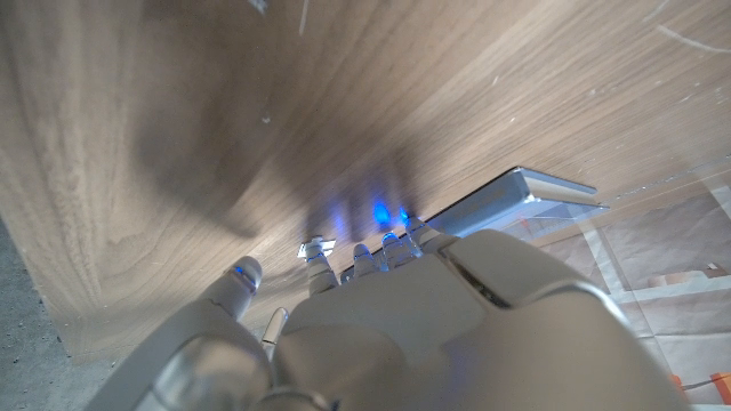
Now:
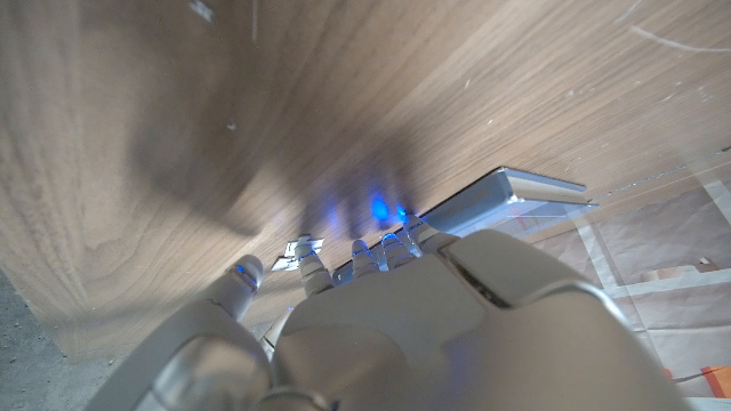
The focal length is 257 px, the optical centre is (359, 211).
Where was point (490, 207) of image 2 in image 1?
[506, 206]
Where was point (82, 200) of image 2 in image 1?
[114, 192]
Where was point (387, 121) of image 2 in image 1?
[414, 117]
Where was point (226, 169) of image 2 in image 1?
[255, 163]
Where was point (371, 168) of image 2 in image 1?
[393, 165]
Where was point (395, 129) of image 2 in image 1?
[421, 126]
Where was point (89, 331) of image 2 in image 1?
[97, 330]
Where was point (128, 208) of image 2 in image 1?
[155, 201]
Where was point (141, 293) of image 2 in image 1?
[153, 291]
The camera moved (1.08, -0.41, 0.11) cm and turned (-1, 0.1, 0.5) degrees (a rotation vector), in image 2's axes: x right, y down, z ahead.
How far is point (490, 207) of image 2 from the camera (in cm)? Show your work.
In image 1: (506, 206)
Lens distortion: small
With the camera's turn undone = (506, 206) rotated by (1, -0.1, -0.5) degrees = (505, 200)
Disparity in x = 505 - 490 = 15 px
Pixels from centre = 505 - 359 = 146 px
Depth = (focal length * move right - pixels from centre * move ahead) / disparity = (257 * 1.08 - 146 * 0.11) / 15 = (277.56 - 16.06) / 15 = 261.5 / 15 = 17.4 cm
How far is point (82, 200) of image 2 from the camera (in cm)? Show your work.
In image 1: (114, 192)
Lens distortion: small
With the camera's turn undone = (114, 192) rotated by (1, -0.1, -0.5) degrees = (113, 190)
Disparity in x = 113 - 82 = 31 px
Pixels from centre = 113 - 359 = -246 px
Depth = (focal length * move right - pixels from centre * move ahead) / disparity = (257 * 1.08 - (-246) * 0.11) / 31 = (277.56 - (-27.06)) / 31 = 304.62 / 31 = 9.8 cm
